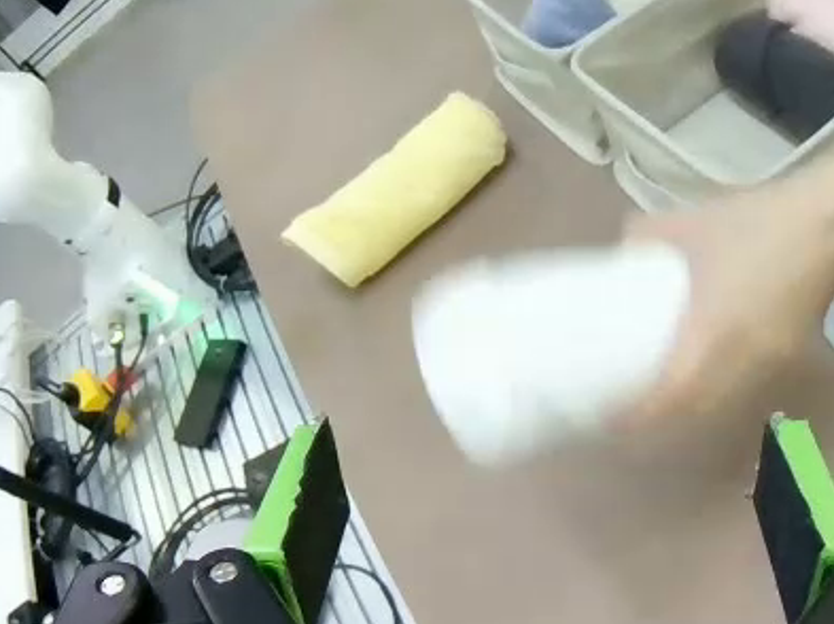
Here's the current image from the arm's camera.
Whats the length of the yellow roll
(A) 21 cm (B) 46 cm
-> A
Looking at this photo, what's the depth of the yellow roll?
(A) 34 cm (B) 17 cm (C) 70 cm
-> C
How wide does the yellow roll measure?
(A) 8 cm (B) 4 cm (C) 16 cm
-> A
What's the depth to the dark grey towel at pixel (794,83)?
(A) 61 cm (B) 32 cm (C) 221 cm (D) 116 cm
-> A
